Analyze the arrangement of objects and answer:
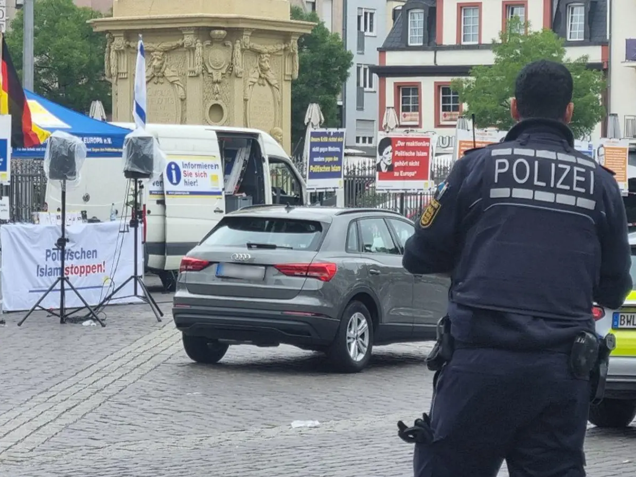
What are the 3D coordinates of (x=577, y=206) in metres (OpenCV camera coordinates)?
(0.80, -0.10, 4.63)

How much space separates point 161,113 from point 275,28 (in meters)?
2.99

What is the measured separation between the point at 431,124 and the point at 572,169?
62.9 m

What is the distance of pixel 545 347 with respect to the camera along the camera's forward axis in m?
4.47

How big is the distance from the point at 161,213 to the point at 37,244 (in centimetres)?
375

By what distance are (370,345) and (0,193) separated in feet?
42.2

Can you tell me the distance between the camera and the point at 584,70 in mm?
57437

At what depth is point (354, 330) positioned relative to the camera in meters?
13.8

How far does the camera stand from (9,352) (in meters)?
15.1

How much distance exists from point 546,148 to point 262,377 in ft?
29.6

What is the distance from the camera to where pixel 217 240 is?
1391 cm

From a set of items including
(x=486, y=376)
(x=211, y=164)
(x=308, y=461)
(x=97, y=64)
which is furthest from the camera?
(x=97, y=64)

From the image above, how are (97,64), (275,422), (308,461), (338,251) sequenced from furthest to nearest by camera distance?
(97,64) → (338,251) → (275,422) → (308,461)

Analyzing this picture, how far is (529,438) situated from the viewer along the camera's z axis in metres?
4.49

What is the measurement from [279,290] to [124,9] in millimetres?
19861

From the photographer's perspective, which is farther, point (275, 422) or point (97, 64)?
point (97, 64)

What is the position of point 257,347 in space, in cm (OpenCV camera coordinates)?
(-66, 119, 1641)

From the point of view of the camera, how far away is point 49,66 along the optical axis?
5979 cm

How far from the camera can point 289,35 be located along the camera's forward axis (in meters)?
32.4

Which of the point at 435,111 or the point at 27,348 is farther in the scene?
the point at 435,111

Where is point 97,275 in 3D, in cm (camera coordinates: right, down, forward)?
(-285, 48, 1948)

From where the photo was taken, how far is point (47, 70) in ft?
197

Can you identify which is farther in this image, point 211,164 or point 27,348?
point 211,164
